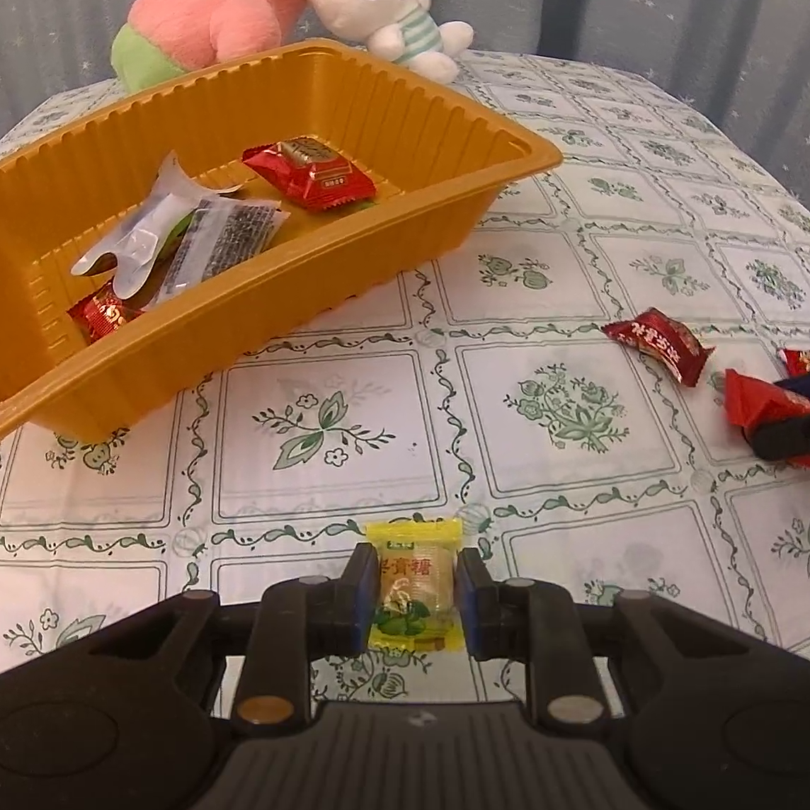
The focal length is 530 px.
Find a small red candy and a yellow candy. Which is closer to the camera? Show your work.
Small red candy: at (103, 314), depth ≈ 20.1 cm
Yellow candy: at (412, 585), depth ≈ 14.1 cm
Comparison: 14.1 < 20.1
Closer to the camera: yellow candy
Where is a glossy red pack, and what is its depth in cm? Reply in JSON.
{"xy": [309, 173], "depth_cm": 24.9}
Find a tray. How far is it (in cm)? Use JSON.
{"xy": [81, 378], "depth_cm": 13.0}
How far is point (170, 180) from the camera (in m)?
0.244
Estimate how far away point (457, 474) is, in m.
0.194
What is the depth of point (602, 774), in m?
0.048
